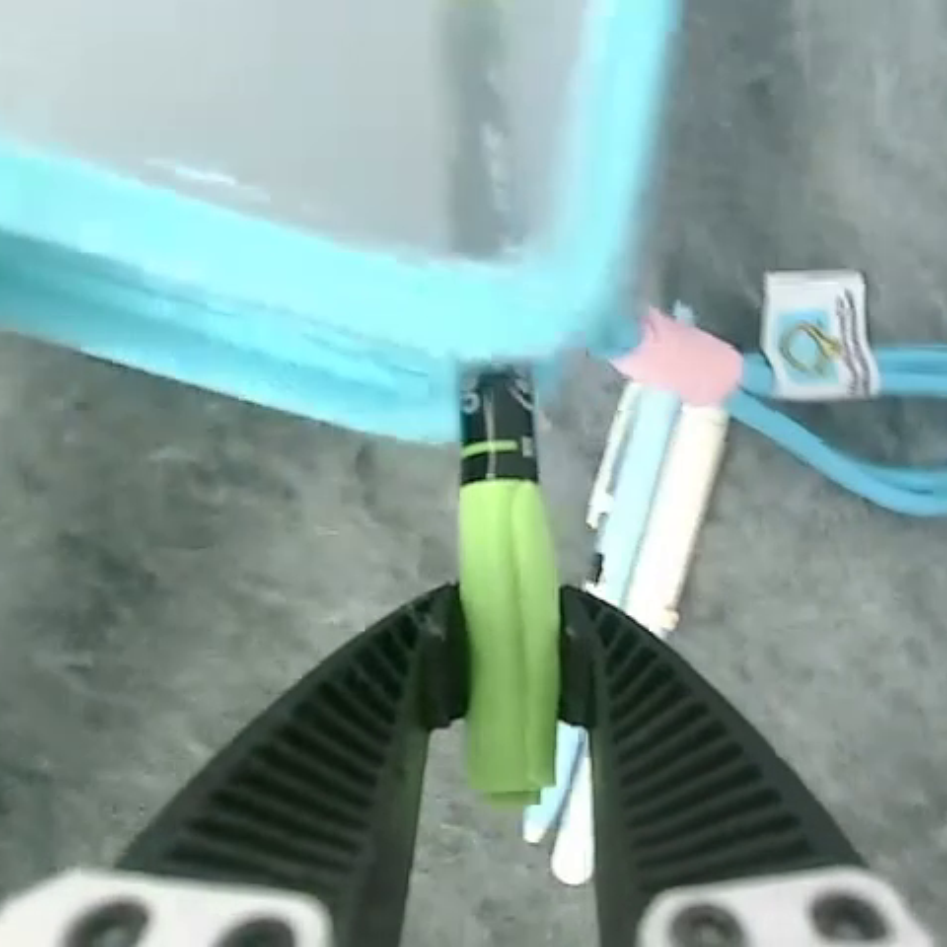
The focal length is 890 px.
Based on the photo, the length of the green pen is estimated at 0.064 m.
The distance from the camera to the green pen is 0.126 m.
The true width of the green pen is 0.015 m.
